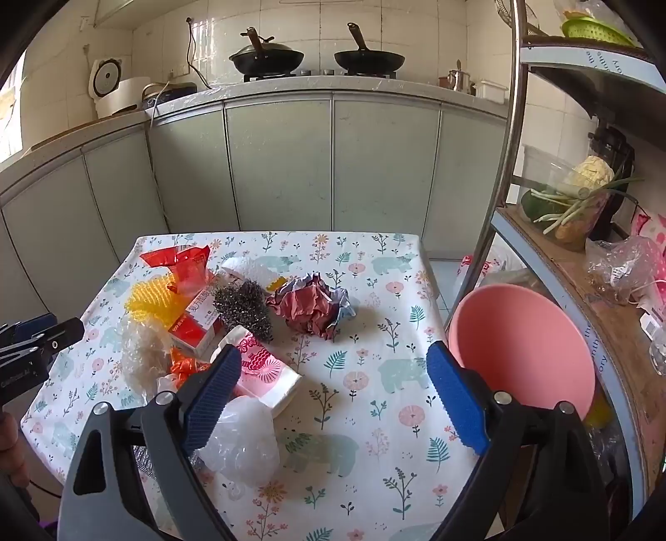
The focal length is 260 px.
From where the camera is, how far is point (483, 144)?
77.8 centimetres

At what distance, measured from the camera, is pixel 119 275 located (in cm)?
31.9

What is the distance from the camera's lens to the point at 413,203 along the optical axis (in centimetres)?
96.1

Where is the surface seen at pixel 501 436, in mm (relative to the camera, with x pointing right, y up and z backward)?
(45, -44, -48)

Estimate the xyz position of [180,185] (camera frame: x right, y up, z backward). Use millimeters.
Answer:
(-641, 374, -890)

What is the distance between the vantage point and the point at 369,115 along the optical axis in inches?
29.67

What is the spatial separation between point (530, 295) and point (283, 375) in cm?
33.0

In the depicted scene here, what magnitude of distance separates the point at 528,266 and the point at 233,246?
1.703 feet

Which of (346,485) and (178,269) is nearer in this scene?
(346,485)

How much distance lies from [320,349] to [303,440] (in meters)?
0.094

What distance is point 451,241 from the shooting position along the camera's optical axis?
42.08 inches

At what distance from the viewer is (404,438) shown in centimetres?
16.9

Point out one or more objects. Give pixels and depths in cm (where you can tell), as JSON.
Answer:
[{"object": "pink basin", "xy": [524, 349], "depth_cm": 30.4}, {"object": "pink-patterned white wrapper", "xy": [266, 370], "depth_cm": 19.6}, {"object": "steel scourer", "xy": [244, 308], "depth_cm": 23.3}, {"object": "orange scrap", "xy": [185, 368], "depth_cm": 16.3}, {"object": "yellow foam net", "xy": [153, 298]}, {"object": "crumpled maroon paper ball", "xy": [312, 308], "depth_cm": 23.4}]

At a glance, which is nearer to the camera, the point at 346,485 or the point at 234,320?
the point at 346,485

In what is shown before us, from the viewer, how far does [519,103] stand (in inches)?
12.79

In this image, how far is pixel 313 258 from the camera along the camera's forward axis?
35.5 centimetres

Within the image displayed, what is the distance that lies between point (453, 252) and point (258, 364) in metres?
1.112
